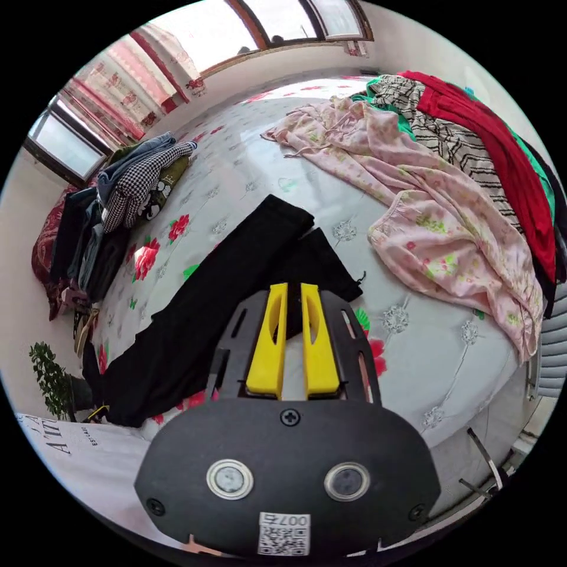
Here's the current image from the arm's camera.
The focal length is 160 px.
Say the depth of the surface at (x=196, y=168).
Somewhere near 44.7cm.
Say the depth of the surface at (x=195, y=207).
Somewhere near 35.8cm.
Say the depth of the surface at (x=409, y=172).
Somewhere near 18.0cm.
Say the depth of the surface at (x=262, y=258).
Somewhere near 23.4cm.
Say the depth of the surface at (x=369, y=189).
Somewhere near 21.3cm.
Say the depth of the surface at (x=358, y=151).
Somewhere near 22.2cm.
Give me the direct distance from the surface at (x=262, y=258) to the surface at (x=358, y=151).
I get 26.6cm.
